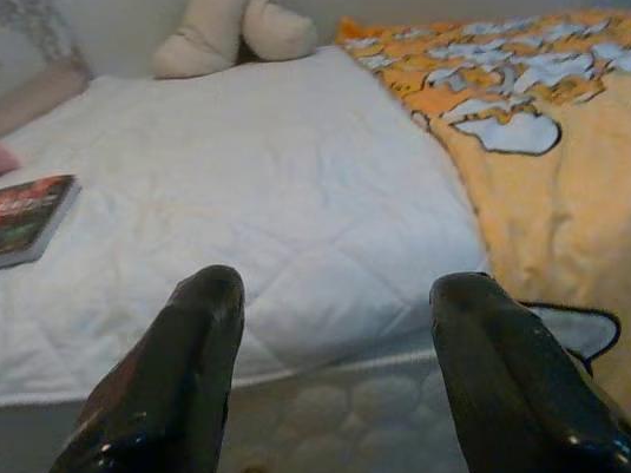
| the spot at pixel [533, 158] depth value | 54.0 centimeters |
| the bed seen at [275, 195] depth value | 54.5 centimeters |
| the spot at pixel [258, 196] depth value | 54.6 centimeters |
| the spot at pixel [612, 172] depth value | 49.5 centimeters |
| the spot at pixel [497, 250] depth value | 46.0 centimeters |
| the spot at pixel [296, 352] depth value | 44.2 centimeters |
